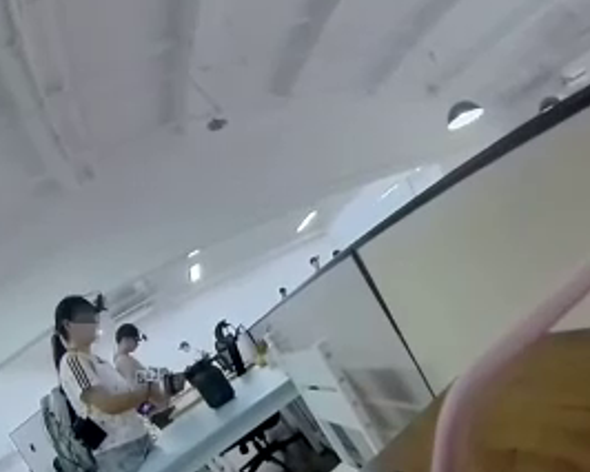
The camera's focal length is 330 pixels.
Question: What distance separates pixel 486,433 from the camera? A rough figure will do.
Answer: 26 centimeters

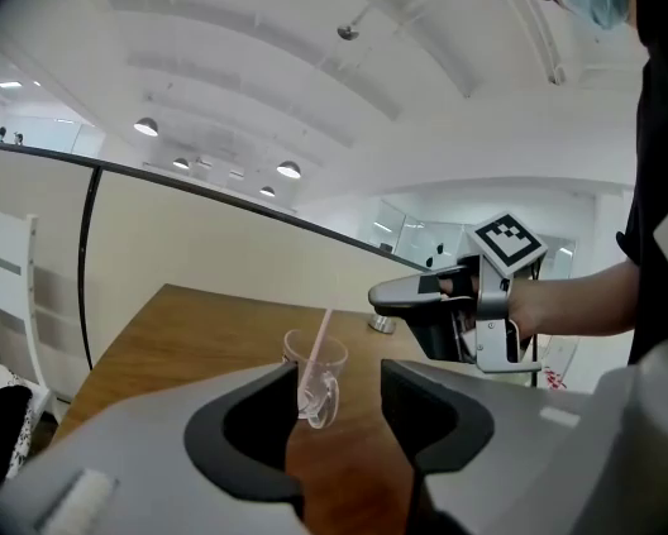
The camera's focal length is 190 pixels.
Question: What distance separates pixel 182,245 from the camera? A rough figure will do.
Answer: 45 centimeters

